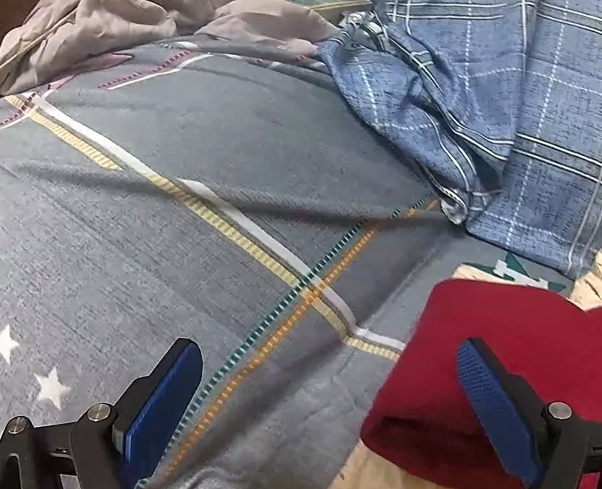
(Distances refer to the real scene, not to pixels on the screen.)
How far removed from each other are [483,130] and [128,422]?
0.34m

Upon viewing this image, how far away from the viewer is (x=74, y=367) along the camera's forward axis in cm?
12.3

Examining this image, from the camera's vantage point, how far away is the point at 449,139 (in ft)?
0.96

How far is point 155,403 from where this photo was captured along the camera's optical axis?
77mm

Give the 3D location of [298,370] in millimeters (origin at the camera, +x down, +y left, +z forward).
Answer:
(76, 2, 198)

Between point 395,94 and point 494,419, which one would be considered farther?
point 395,94

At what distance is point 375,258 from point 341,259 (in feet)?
0.12

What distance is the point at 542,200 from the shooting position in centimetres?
27.9

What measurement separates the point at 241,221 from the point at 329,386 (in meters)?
0.12

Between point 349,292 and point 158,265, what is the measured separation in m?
0.12

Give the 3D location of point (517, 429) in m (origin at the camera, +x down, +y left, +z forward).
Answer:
(0.043, -0.049, 0.058)

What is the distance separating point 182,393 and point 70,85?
24.0 centimetres

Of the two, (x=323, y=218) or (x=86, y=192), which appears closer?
(x=86, y=192)

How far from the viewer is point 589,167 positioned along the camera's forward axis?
0.23 meters

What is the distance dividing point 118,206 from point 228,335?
8.9 centimetres

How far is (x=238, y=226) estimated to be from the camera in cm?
18.9

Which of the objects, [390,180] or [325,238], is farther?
[390,180]

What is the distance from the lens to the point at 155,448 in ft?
0.24

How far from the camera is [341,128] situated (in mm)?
254

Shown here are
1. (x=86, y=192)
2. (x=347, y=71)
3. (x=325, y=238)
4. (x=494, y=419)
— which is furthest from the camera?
(x=347, y=71)

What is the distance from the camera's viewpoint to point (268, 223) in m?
0.20

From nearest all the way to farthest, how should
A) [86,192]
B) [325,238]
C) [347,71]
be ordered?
[86,192]
[325,238]
[347,71]

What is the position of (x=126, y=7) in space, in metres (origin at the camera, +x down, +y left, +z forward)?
(-0.199, 0.153, 0.209)
